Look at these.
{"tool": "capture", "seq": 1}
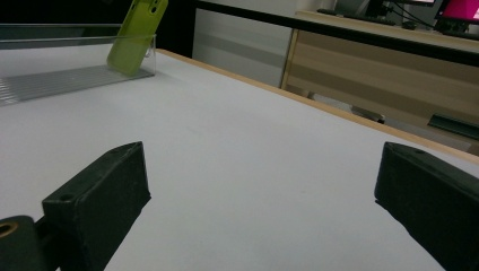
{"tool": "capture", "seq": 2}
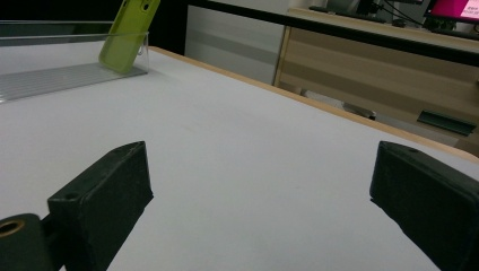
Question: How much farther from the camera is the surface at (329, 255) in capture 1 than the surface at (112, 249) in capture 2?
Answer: 111 mm

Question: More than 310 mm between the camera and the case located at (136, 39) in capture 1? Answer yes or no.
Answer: Yes

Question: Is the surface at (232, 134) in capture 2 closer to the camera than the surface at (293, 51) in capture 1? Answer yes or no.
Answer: Yes

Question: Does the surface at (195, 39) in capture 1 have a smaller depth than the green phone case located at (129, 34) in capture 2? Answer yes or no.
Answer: No

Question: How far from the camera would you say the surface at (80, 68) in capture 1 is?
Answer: 352 mm

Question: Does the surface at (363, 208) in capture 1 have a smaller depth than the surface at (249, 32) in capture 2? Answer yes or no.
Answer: Yes

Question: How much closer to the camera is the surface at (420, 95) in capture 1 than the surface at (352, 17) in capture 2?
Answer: 212 mm

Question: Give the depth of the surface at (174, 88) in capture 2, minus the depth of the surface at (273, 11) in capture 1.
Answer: -1001 mm

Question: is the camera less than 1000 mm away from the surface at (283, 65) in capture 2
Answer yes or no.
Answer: No

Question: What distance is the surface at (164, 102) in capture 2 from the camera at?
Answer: 361 mm

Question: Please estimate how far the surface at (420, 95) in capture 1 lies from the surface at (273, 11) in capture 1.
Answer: 887 mm

